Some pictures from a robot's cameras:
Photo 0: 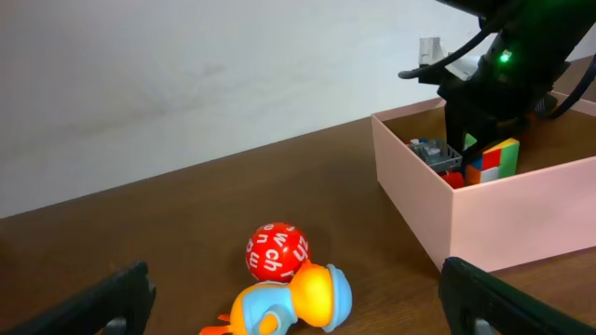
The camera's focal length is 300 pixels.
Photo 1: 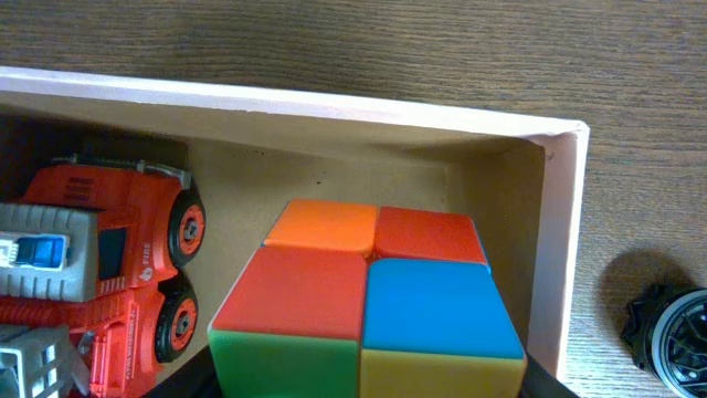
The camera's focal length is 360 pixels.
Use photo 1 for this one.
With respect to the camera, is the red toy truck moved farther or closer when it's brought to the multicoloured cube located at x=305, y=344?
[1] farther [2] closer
[2]
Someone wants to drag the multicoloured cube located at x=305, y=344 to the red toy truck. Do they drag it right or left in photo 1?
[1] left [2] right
[1]
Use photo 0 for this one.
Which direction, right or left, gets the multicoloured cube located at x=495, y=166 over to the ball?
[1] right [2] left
[2]
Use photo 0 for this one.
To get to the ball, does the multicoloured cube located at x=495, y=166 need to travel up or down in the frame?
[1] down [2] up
[1]
